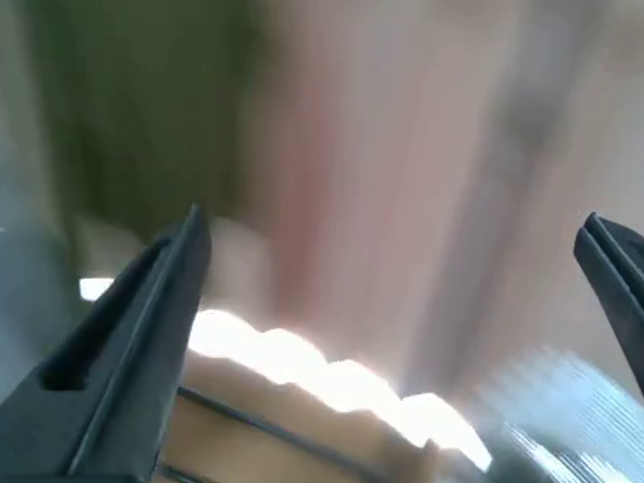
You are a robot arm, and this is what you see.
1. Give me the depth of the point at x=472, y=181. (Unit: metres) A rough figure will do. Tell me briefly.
Close to 0.75 m.
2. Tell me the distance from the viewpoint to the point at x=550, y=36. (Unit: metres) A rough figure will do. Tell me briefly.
Somewhere near 0.62 m.
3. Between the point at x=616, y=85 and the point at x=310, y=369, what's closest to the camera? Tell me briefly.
The point at x=616, y=85, I think.
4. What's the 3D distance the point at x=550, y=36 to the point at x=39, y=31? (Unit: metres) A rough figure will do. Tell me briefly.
0.79 m
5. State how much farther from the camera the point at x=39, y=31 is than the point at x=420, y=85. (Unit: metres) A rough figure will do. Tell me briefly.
Around 0.16 m deeper.
